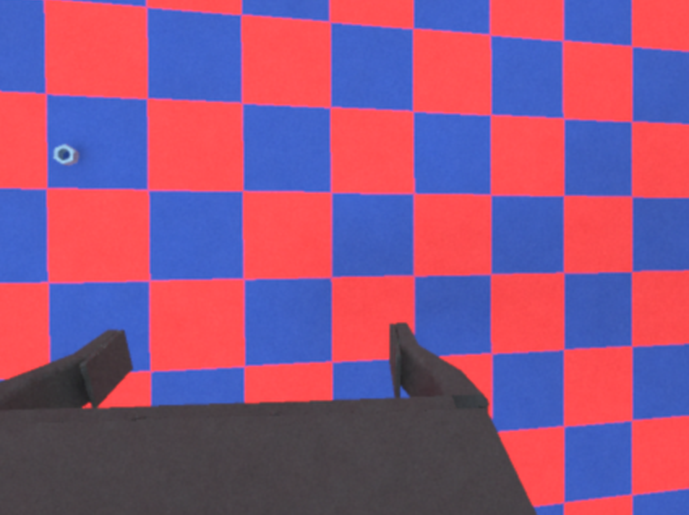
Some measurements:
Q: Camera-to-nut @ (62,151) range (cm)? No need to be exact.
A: Approximately 22 cm.
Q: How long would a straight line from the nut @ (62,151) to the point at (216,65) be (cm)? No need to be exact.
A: Roughly 10 cm in a straight line.
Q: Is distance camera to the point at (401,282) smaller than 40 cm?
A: Yep
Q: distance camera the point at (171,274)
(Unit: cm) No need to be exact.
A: That's 23 cm.
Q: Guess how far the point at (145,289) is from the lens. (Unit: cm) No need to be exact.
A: 23 cm.
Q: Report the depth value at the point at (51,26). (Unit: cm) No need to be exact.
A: I'd say 22 cm.
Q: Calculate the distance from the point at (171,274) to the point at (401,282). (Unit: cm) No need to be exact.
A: roughly 14 cm
